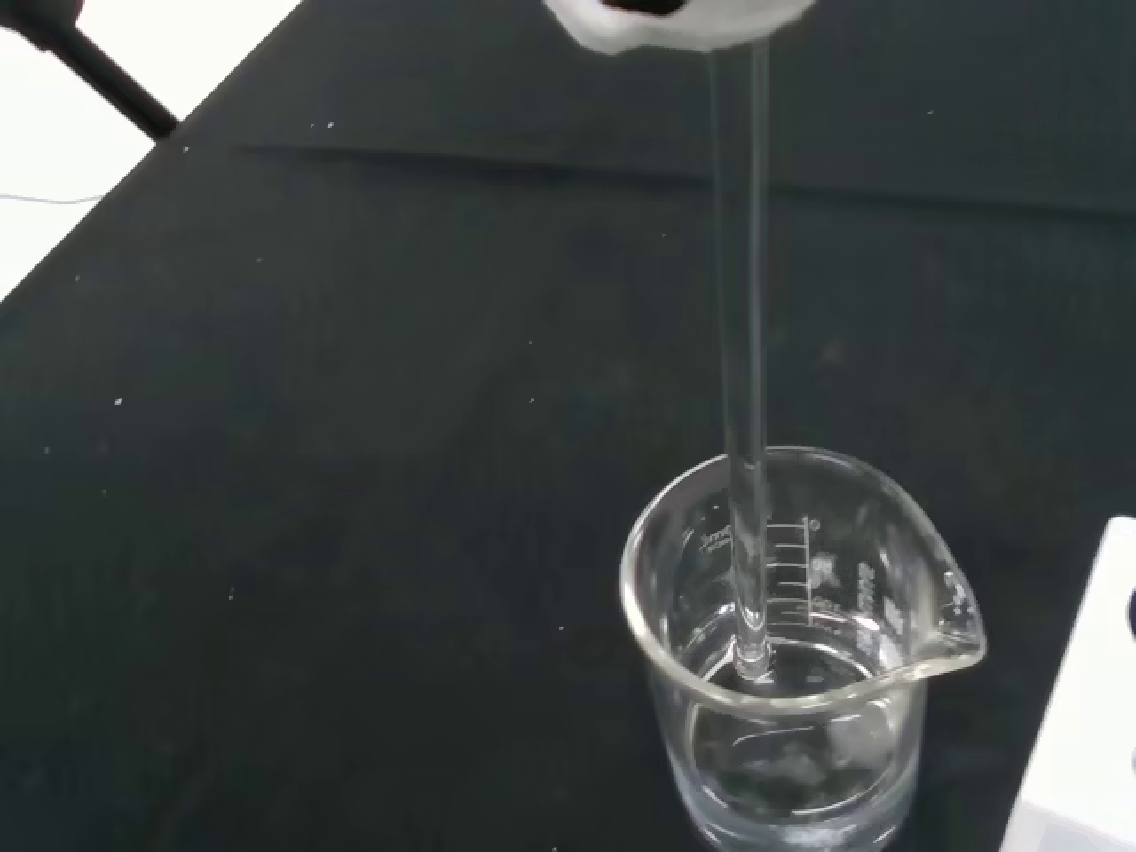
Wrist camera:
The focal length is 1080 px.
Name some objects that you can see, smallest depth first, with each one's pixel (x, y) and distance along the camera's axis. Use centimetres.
- white device: [1078, 788]; 20.1 cm
- clear glass beaker: [868, 604]; 27.3 cm

